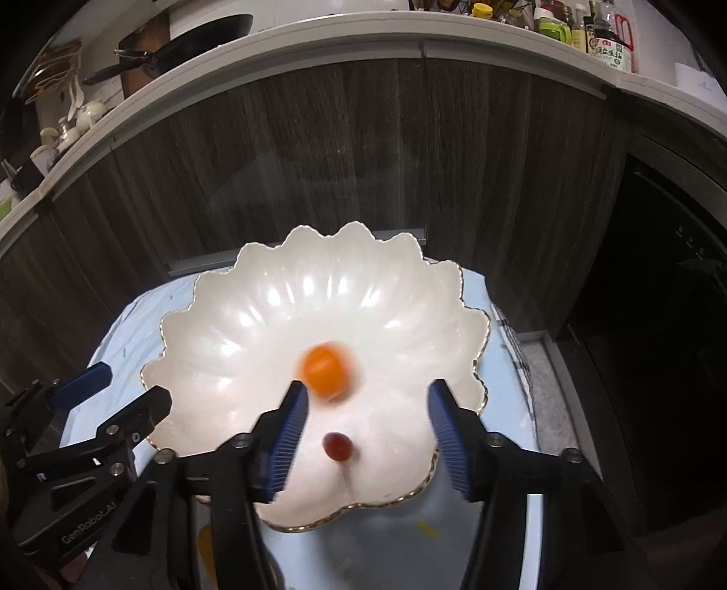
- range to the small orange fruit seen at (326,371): 7.9 inches.
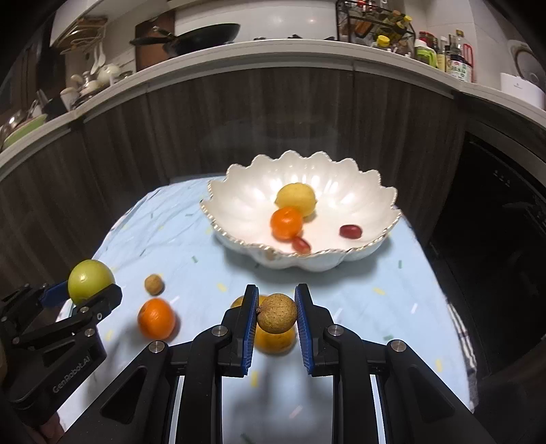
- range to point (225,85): 17.5 inches.
